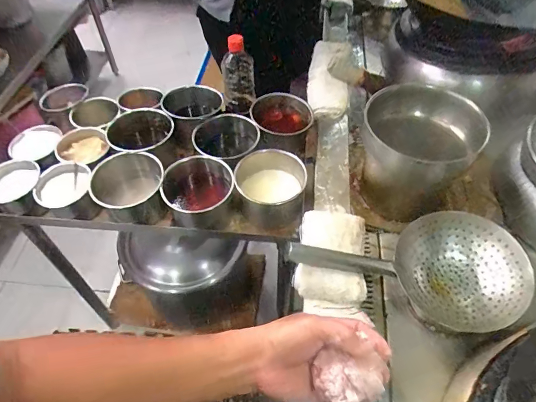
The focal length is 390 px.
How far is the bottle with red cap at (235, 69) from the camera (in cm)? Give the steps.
Edges: (234, 33), (240, 114)
True span ≈ 18.5 cm
Apparent span = √((240 - 234)² + (114 - 33)²) = 81 px
Depth = focal length · true span / apparent span = 390 · 18.5 / 81 = 89.1 cm
